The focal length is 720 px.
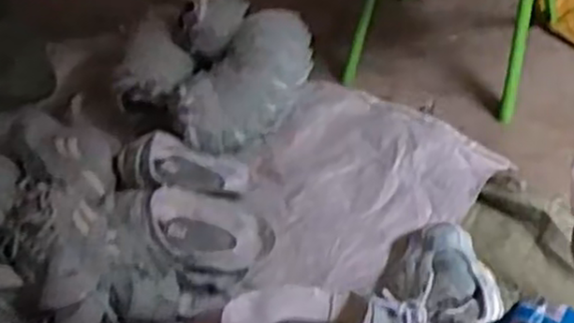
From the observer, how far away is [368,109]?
56.02 inches

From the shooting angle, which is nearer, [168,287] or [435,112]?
[168,287]

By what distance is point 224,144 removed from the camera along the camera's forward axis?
4.544 ft

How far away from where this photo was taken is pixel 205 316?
114.1cm

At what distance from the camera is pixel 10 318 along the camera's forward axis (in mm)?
1056

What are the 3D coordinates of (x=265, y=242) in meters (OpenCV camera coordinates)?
(-0.033, 0.134, 1.215)

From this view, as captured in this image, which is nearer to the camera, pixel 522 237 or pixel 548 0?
pixel 522 237

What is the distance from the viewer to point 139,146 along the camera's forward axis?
1.282 metres

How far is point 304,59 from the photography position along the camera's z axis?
59.03 inches

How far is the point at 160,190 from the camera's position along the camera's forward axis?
1.223m

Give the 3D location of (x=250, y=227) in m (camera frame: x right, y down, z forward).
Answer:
(-0.058, 0.110, 1.240)

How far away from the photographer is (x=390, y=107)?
1.408 m

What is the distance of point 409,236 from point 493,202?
6.52 inches

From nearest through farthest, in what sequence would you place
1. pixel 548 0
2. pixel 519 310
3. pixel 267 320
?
pixel 519 310 → pixel 267 320 → pixel 548 0

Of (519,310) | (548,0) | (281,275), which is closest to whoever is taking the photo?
(519,310)

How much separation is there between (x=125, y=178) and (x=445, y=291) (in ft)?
2.010

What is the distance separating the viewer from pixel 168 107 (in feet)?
4.547

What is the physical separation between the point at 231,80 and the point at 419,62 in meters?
0.404

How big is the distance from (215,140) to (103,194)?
0.254m

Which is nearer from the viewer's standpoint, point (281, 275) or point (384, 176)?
point (281, 275)

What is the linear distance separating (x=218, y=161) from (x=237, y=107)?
0.119 meters

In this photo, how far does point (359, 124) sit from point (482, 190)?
0.293m

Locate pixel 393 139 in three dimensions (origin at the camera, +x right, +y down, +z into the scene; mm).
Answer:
(204, -41, 1348)
